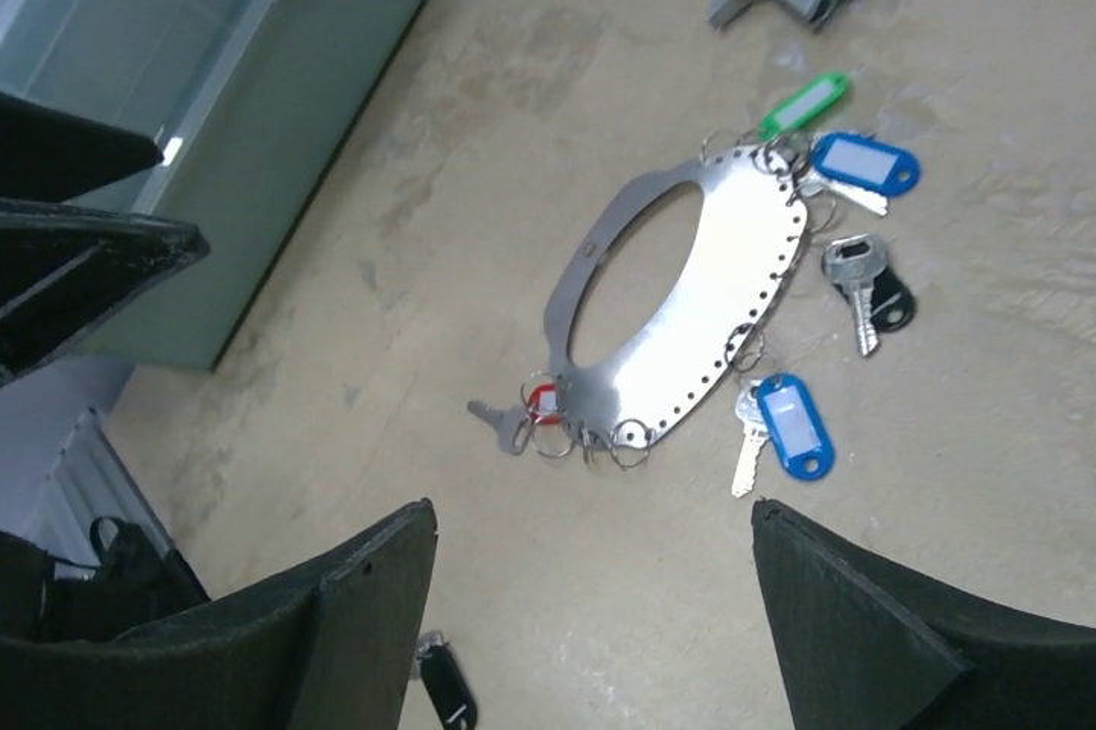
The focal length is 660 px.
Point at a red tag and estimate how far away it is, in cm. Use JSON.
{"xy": [544, 409], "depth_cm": 35.8}
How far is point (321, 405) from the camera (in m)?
0.466
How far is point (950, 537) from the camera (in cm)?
24.2
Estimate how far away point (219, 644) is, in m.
0.065
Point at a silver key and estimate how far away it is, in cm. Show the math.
Pixel: (857, 254)
Endpoints: (856, 236), (856, 336)
Span in the image = 336 − 236 = 100 px
Real span ≈ 4.5 cm
Distance = focal length × real span ÷ span in the image = 660 × 4.5 ÷ 100 = 29.7 cm
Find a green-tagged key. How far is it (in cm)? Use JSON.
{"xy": [821, 92], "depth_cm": 32.4}
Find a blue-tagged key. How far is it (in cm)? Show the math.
Pixel: (793, 425)
Endpoints: (773, 376), (817, 478)
Span in the image = √((817 − 773)² + (478 − 376)²) = 111 px
Real span ≈ 4.7 cm
Distance = focal length × real span ÷ span in the image = 660 × 4.7 ÷ 111 = 27.9 cm
